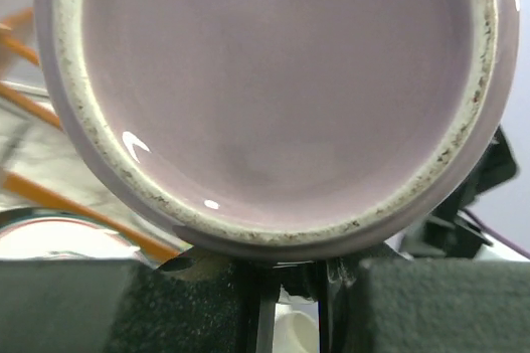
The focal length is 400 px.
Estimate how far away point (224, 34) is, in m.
0.081
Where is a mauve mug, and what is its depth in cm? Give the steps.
Pixel: (278, 69)
Edges: (45, 77), (512, 77)
Size in pixels = 512 - 45 = 467 px
True size: about 8.8 cm
Depth = focal length * true size / size in pixels = 400 * 8.8 / 467 = 7.5 cm
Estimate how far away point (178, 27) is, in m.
0.080
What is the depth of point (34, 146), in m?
0.570
